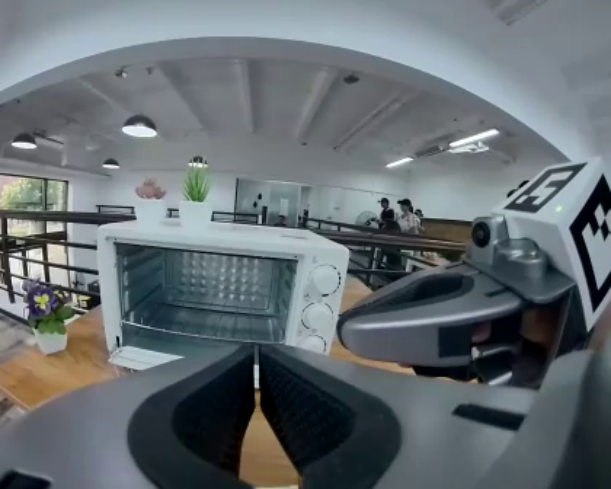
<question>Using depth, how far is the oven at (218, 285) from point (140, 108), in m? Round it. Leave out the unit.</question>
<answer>5.15</answer>
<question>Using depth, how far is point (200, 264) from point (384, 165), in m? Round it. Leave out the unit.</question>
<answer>6.86</answer>
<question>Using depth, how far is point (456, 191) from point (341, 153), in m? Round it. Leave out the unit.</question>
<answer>3.13</answer>
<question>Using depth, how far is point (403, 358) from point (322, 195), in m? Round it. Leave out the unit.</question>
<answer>6.25</answer>
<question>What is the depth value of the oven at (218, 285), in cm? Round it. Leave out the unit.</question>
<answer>57</answer>
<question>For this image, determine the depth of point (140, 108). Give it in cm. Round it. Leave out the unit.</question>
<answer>330</answer>
